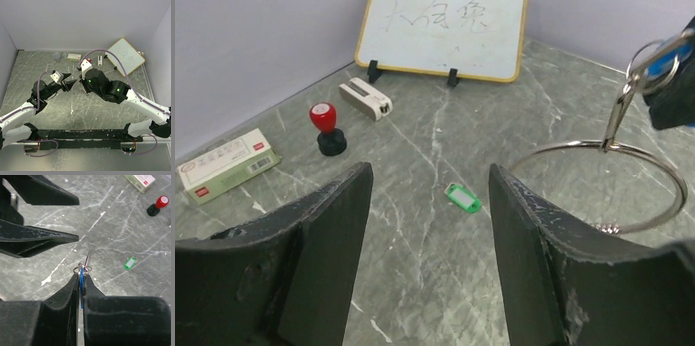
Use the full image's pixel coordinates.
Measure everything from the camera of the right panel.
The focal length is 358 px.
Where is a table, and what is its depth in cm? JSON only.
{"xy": [427, 137], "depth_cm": 54.9}
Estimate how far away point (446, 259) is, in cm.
40.0
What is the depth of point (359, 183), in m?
0.130
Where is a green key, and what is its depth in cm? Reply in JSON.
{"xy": [463, 198], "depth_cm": 45.9}
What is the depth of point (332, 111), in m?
0.491
